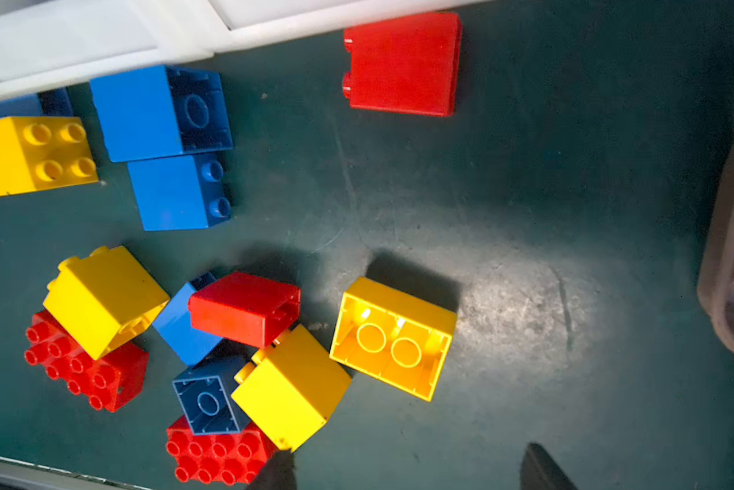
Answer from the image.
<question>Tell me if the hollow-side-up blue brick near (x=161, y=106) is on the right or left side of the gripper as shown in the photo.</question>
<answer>left</answer>
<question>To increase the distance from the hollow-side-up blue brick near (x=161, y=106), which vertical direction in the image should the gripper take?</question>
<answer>down</answer>
